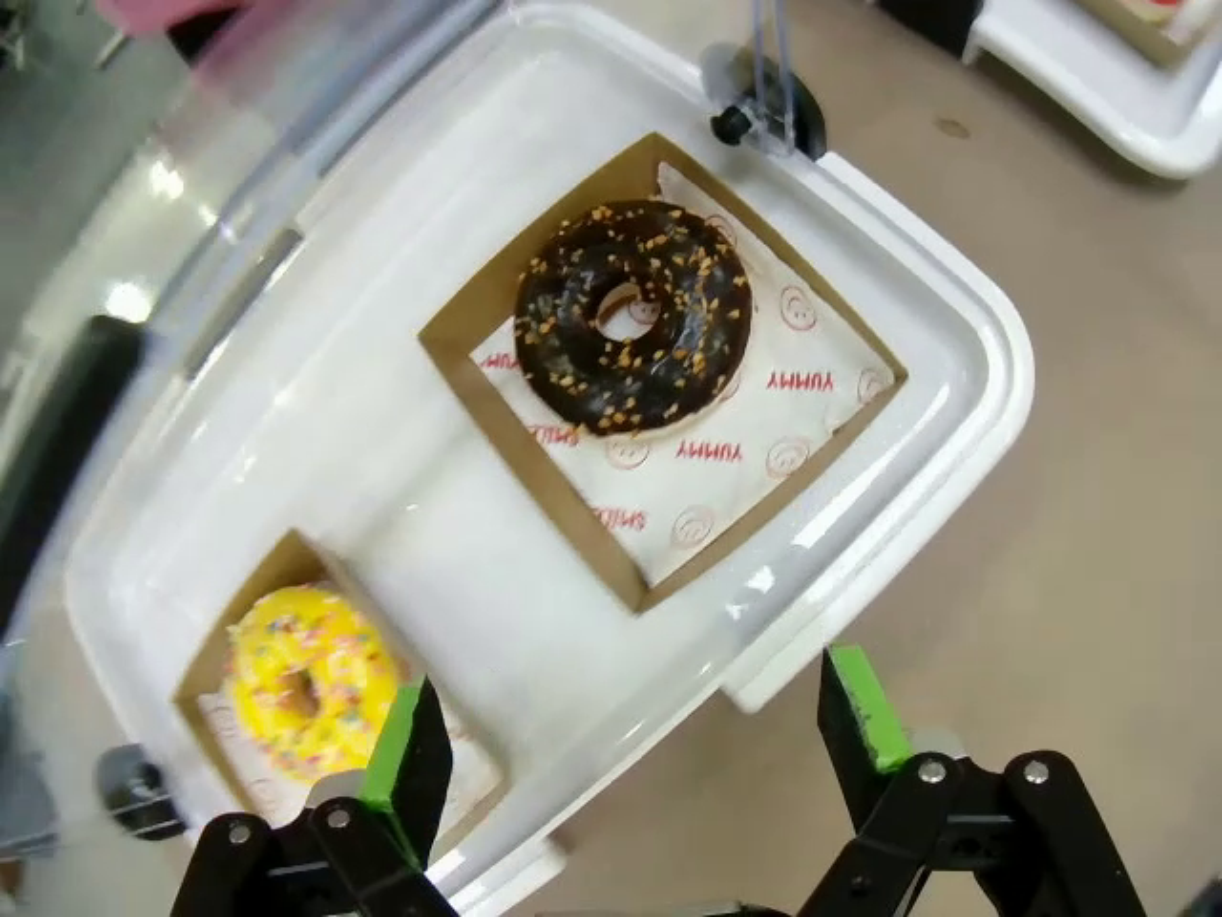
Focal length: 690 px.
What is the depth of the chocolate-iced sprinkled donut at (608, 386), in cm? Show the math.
Real size ≈ 9.0 cm
Edge pixels: (514, 331), (750, 300)
Size in pixels = √((750 − 514)² + (331 − 300)²) = 238 px
Distance from the camera = focal length × real size ÷ size in pixels = 690 × 9.0 ÷ 238 = 26.1 cm
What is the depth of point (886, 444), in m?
0.247
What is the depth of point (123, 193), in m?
0.114
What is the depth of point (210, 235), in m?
0.109
